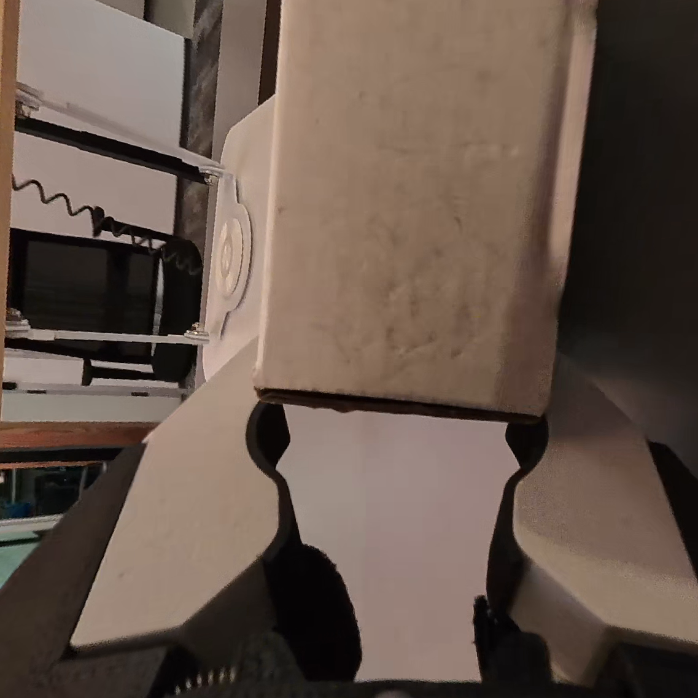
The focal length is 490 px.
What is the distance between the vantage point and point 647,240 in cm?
12.3

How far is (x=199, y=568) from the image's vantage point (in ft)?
0.226

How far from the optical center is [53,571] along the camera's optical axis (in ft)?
0.231

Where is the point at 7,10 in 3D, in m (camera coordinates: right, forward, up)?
(-0.179, 0.298, 0.179)

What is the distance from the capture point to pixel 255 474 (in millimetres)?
84

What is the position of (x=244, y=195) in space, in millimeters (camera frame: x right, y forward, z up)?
(-80, 414, 119)

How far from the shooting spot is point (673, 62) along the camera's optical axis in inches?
4.80

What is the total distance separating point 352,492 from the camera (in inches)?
9.51

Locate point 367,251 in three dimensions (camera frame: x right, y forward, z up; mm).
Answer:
(4, 84, 16)

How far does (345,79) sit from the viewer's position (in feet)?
0.273

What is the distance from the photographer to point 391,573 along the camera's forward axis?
209mm

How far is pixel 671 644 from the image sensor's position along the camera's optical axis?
5.4 cm
